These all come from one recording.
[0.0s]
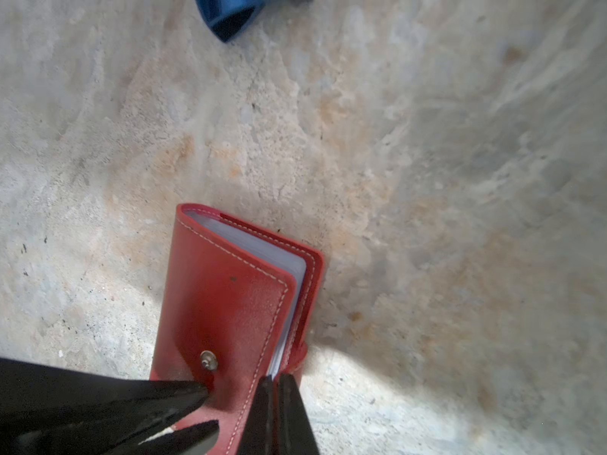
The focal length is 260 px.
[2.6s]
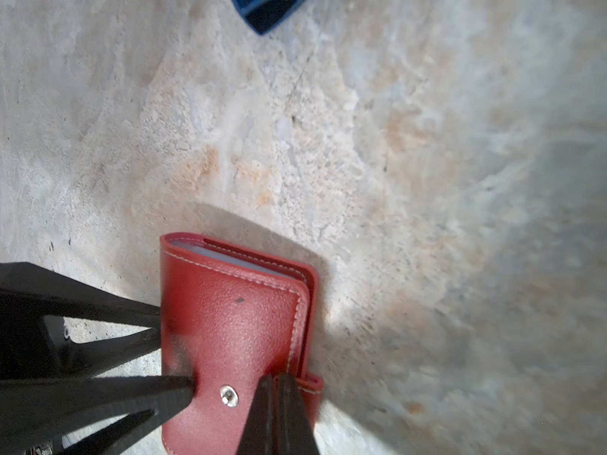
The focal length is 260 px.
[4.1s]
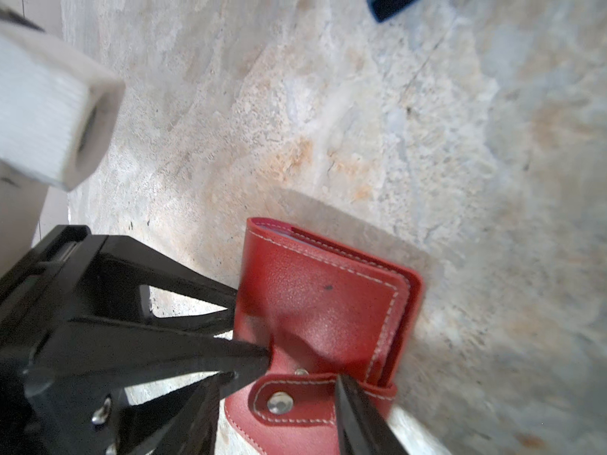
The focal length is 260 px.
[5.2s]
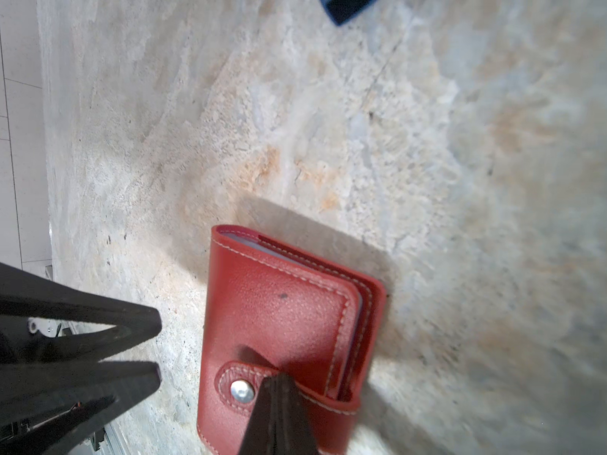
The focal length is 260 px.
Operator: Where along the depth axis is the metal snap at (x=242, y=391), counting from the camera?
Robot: around 90mm
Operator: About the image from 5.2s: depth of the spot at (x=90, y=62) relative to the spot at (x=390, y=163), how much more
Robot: around 167mm
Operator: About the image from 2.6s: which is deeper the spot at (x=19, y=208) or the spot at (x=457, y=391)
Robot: the spot at (x=19, y=208)
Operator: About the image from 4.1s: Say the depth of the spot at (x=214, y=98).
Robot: around 160mm
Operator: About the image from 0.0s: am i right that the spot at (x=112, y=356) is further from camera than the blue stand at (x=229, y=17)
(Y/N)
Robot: Y
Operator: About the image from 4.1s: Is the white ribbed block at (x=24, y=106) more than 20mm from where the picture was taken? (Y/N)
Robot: Y
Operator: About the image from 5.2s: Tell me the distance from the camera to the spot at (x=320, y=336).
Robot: around 81mm
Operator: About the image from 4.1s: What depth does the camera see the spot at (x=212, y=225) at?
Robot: around 167mm
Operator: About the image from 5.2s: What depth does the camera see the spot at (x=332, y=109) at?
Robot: around 95mm
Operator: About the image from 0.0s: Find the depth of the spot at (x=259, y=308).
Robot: around 108mm
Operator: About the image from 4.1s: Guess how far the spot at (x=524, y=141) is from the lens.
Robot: around 76mm
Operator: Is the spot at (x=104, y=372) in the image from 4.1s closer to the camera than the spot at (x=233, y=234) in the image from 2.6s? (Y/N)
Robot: Y
